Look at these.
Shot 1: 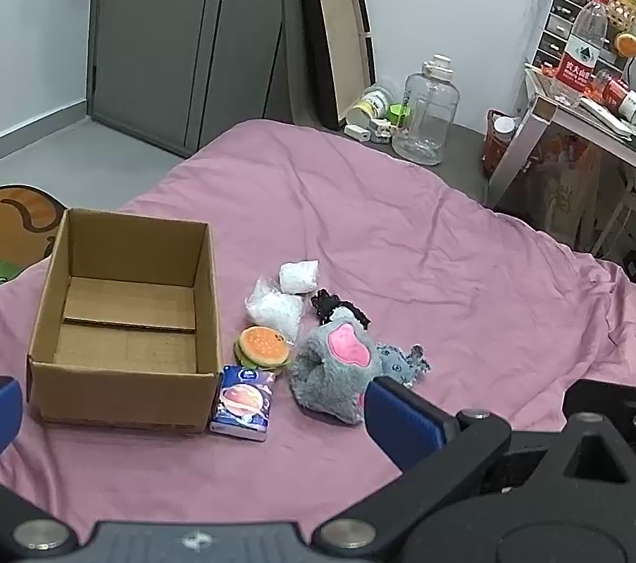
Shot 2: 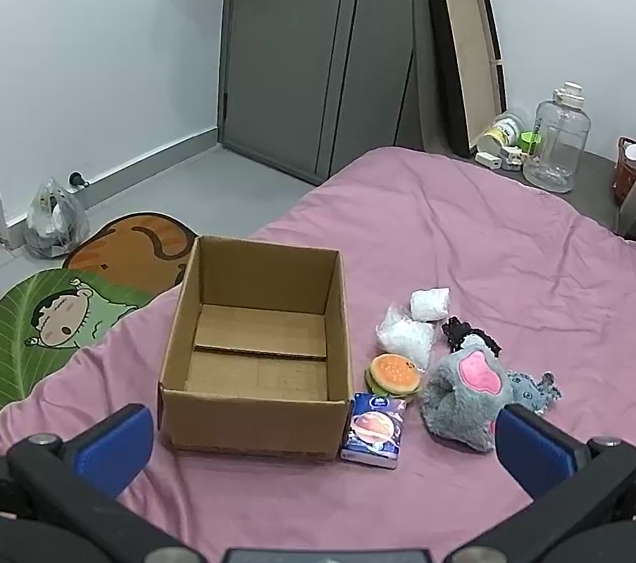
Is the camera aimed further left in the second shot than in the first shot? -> Yes.
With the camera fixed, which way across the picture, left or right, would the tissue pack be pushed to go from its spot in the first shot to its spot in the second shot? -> Right.
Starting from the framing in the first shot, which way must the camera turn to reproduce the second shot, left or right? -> Left.
